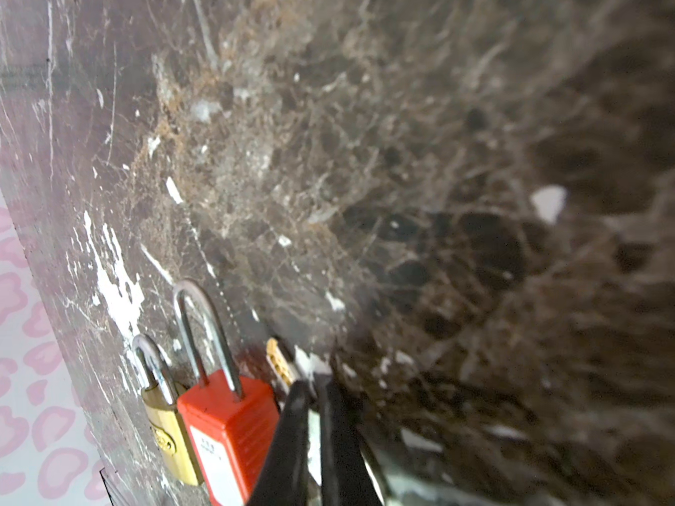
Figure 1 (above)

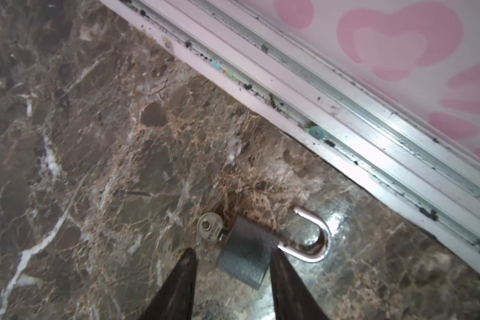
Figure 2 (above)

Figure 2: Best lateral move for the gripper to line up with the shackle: right.
